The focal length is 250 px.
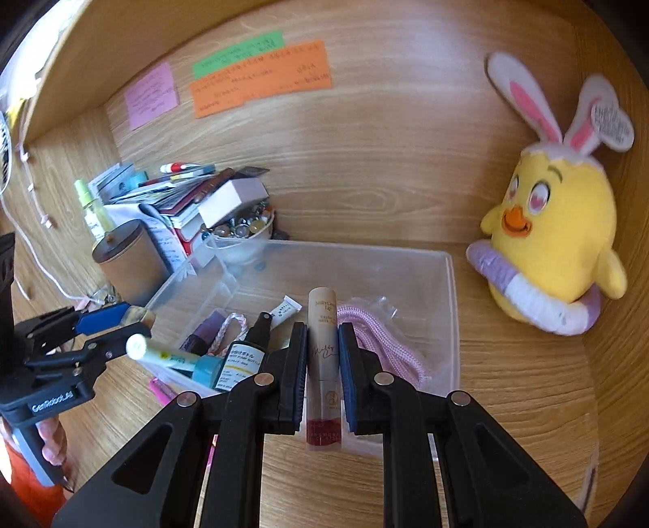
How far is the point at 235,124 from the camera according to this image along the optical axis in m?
0.294

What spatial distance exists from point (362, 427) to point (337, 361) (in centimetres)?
4.3

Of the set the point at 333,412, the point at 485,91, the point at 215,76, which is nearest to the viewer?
the point at 333,412

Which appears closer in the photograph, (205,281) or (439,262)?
(439,262)

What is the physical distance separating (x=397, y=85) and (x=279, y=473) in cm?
38.5

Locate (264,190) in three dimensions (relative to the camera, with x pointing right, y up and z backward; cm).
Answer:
(-8.1, 11.5, -34.6)

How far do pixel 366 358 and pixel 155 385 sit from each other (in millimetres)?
244

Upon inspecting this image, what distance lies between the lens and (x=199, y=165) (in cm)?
35.3

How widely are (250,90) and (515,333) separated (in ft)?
1.384

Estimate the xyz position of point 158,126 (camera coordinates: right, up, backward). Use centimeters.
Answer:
(-28.1, 24.8, -31.7)

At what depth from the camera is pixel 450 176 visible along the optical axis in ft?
0.857

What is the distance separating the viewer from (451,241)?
315 millimetres

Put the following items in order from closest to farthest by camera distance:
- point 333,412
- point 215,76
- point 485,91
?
point 333,412 < point 485,91 < point 215,76

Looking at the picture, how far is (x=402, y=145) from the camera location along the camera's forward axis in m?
0.259

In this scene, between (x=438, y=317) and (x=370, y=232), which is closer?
(x=438, y=317)

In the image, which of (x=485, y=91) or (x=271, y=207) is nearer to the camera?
(x=485, y=91)

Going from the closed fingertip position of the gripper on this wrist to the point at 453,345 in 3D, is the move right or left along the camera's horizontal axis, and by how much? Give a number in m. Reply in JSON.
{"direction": "right", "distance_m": 0.080}

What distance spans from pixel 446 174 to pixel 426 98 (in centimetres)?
9.7

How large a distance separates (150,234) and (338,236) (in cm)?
28.9

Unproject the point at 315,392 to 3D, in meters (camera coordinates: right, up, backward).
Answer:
(-0.002, -0.052, -0.097)

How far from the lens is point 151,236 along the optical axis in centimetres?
31.7

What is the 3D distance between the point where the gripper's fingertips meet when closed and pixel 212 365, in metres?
0.114

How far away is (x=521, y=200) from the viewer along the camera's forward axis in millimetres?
164

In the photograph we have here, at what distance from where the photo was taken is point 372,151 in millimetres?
275

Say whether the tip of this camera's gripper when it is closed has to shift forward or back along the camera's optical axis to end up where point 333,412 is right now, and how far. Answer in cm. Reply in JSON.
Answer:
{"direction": "back", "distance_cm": 3.7}

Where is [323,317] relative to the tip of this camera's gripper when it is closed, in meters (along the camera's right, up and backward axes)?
(0.001, 0.013, 0.009)

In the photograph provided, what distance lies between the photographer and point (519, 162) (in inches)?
6.90
